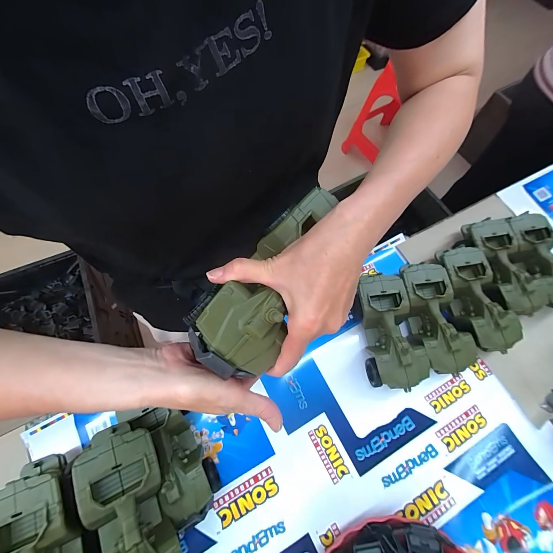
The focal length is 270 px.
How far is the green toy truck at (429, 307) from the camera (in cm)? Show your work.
Opposite edges: (411, 264), (454, 373)
Real size: about 20.0 cm
Size in the image = sqrt((454 - 411)^2 + (373 - 264)^2) = 117 px
Depth = focal length * real size / size in the image = 270 * 20.0 / 117 = 46.2 cm
